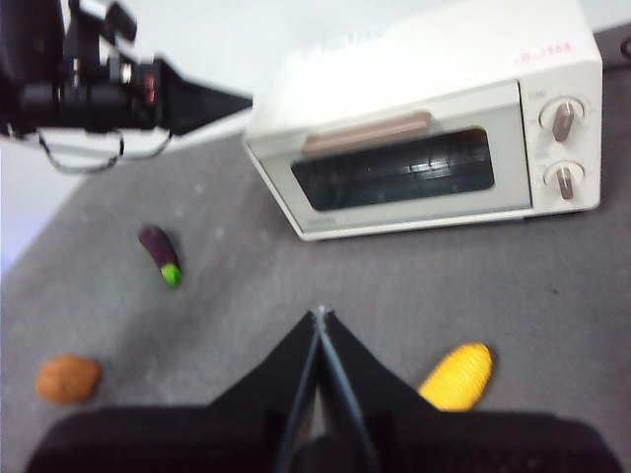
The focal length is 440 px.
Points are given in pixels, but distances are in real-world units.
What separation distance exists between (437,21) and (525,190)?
0.736 ft

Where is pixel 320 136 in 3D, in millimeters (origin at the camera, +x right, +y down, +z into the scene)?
(-3, -105, 473)

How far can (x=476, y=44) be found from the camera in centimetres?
45.0

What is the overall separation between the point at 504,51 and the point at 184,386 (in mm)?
511

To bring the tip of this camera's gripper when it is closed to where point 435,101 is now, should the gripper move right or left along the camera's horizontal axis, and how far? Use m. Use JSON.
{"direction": "right", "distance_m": 0.106}

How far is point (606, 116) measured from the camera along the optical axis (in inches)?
23.74

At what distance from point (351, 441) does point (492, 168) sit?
17.21 inches

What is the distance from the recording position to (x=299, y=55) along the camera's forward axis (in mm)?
615

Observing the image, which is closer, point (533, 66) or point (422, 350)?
point (533, 66)

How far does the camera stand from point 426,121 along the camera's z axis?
42.2 cm

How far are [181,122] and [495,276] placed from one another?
1.206 feet

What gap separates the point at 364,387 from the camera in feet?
0.283

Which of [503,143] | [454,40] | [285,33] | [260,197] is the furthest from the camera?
[285,33]

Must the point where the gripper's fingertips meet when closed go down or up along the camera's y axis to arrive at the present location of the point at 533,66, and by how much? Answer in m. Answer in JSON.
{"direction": "up", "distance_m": 0.173}

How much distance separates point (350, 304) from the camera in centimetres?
54.2

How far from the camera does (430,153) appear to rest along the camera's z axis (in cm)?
47.5

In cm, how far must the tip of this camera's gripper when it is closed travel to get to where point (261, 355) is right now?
42.8

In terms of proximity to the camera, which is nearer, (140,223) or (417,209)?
(417,209)

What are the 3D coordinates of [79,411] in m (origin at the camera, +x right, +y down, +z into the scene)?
(-0.318, 0.230, 0.581)

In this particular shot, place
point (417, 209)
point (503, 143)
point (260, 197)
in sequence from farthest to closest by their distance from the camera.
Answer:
1. point (260, 197)
2. point (417, 209)
3. point (503, 143)

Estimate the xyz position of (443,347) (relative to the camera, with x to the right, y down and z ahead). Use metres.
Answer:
(0.124, 0.116, 0.460)

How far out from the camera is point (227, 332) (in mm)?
585

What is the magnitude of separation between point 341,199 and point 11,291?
724 millimetres

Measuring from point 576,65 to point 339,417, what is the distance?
39.0cm

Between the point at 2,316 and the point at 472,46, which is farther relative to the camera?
the point at 2,316

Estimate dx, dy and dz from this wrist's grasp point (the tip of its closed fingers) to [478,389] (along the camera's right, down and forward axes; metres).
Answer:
(0.137, 0.110, 0.259)

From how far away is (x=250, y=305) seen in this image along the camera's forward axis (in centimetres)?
60.3
